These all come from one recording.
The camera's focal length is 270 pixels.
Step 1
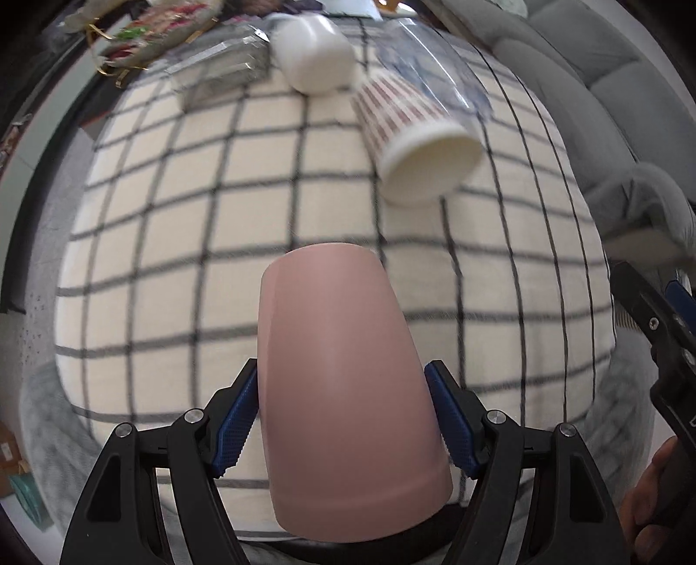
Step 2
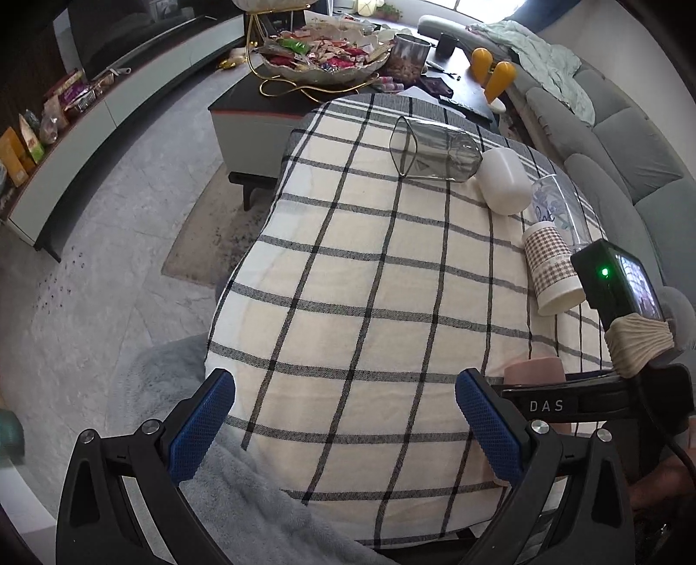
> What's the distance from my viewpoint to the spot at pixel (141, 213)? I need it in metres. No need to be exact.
0.77
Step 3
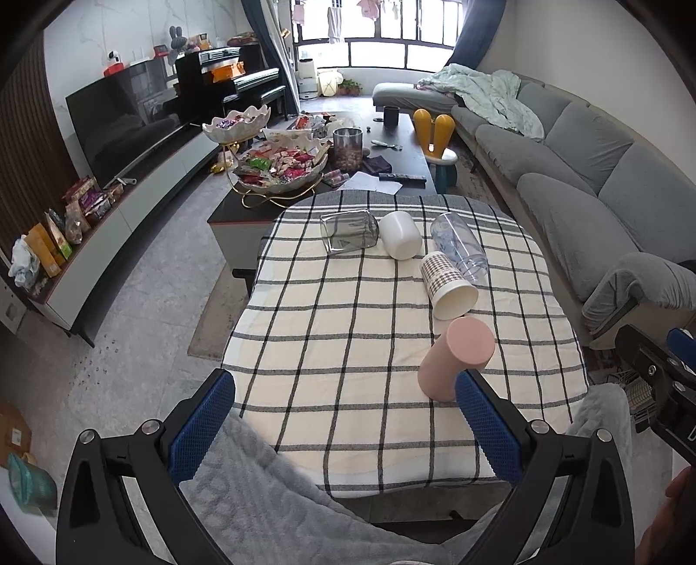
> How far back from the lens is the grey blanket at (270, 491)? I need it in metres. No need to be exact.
0.22
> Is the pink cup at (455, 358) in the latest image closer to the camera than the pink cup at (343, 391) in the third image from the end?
no
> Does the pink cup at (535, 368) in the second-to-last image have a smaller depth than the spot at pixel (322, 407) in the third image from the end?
no
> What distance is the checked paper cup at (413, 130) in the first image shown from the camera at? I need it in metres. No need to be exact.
0.12
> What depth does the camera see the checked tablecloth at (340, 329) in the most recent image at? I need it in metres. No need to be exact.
0.39
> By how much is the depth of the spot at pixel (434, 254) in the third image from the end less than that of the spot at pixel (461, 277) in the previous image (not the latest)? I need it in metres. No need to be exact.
0.07
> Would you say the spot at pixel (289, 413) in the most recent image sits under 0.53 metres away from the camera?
yes
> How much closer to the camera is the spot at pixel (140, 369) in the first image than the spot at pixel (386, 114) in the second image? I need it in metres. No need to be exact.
0.18
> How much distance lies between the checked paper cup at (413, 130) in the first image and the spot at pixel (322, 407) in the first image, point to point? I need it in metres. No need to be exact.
0.14
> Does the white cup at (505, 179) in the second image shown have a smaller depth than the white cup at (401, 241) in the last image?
yes
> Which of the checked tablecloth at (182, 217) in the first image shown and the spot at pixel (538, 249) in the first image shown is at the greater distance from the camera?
spot at pixel (538, 249) in the first image shown
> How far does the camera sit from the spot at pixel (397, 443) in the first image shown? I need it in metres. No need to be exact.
0.07
